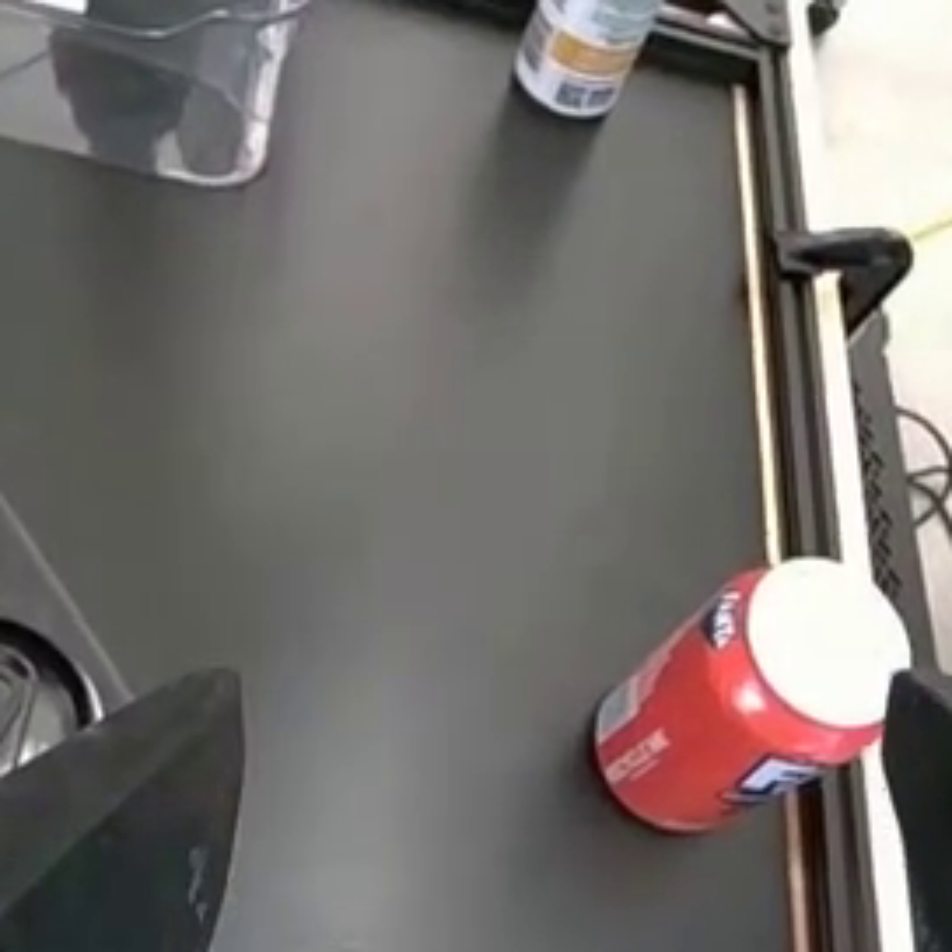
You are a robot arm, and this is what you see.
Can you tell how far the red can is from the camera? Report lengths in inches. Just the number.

13.3

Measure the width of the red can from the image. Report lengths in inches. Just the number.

2.4

